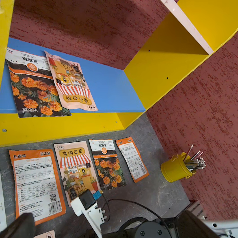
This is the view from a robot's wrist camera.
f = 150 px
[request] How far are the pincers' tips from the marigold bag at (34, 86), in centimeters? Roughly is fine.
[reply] 32 centimeters
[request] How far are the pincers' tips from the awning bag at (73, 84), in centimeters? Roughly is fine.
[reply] 37 centimeters
